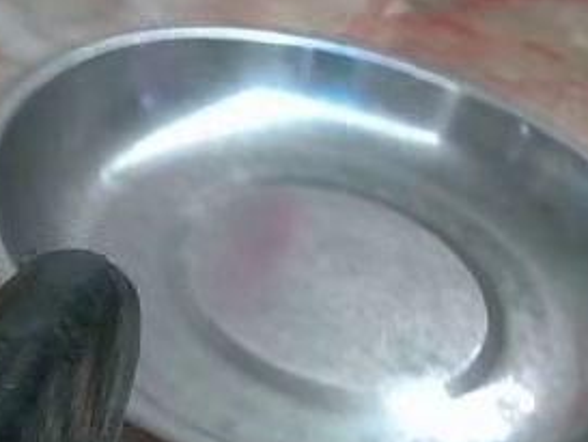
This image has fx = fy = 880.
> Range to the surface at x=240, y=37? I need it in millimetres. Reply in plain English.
The surface at x=240, y=37 lies at roughly 289 millimeters from the camera.
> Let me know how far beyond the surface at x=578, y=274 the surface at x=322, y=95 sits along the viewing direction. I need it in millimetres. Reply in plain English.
How much farther the surface at x=322, y=95 is than the surface at x=578, y=274 from the camera: 40 millimeters.
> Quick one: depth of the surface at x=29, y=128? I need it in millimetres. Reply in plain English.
The scene depth at the surface at x=29, y=128 is 230 millimeters.
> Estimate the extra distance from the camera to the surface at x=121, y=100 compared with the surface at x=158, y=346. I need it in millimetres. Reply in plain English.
Subtracting the depth of the surface at x=158, y=346 from that of the surface at x=121, y=100 gives 54 millimeters.
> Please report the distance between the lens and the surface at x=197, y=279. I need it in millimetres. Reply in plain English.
From where the picture was taken, the surface at x=197, y=279 is about 231 millimeters away.
